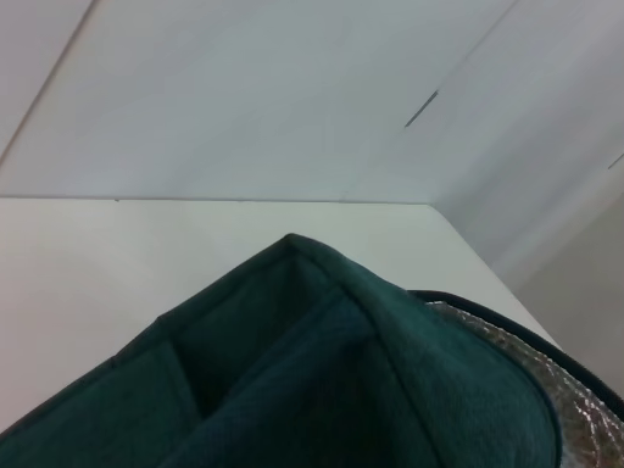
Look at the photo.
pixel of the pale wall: (287,42)
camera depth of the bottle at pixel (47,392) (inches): Not in frame.
